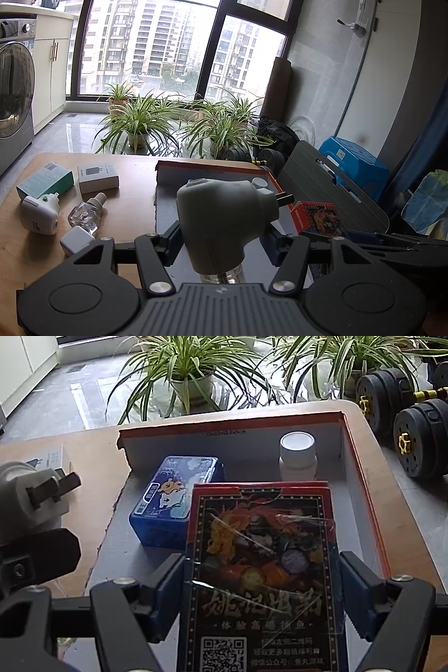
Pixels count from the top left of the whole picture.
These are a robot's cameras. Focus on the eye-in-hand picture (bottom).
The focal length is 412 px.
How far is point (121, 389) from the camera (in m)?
1.544
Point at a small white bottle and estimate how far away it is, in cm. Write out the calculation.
Pixel: (297, 455)
Edges: (279, 456), (316, 456)
Span in the image = 316 − 279 = 37 px
Real span ≈ 2.9 cm
Depth = focal length × real span / span in the image = 412 × 2.9 / 37 = 32.3 cm
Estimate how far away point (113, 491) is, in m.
0.402
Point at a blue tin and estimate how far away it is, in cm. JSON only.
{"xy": [175, 502], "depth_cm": 32.5}
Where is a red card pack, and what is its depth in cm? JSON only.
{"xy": [263, 546], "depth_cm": 13.8}
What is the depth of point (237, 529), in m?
0.142
